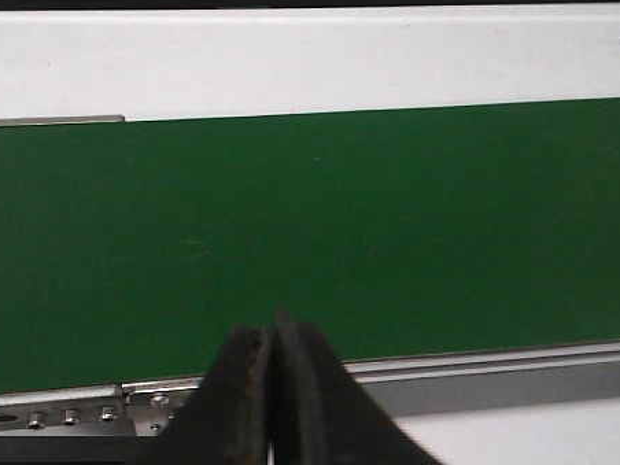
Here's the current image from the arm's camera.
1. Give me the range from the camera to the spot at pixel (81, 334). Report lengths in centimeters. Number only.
28.7
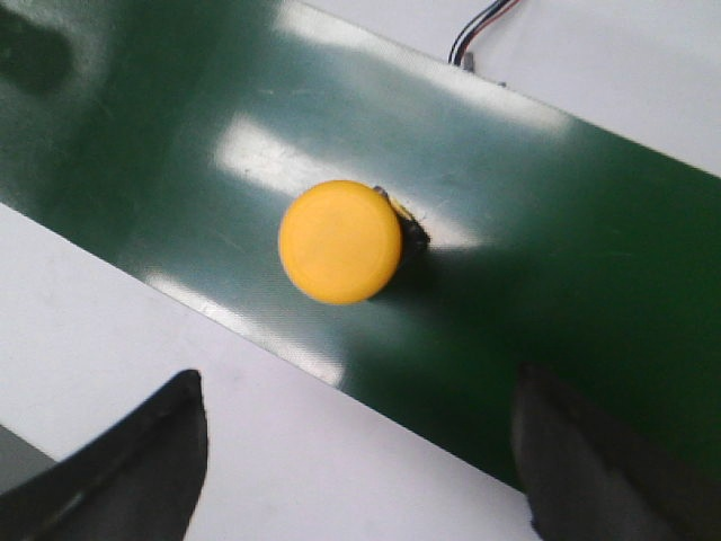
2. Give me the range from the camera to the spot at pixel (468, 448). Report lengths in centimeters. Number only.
23.4
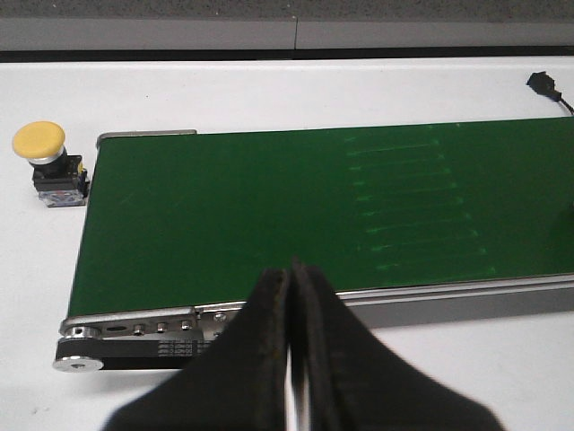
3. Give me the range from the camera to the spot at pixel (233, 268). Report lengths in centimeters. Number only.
29.6
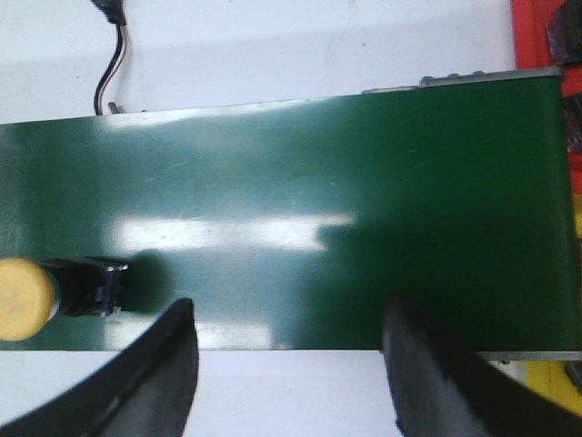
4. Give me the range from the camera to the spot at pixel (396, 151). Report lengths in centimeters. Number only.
25.7
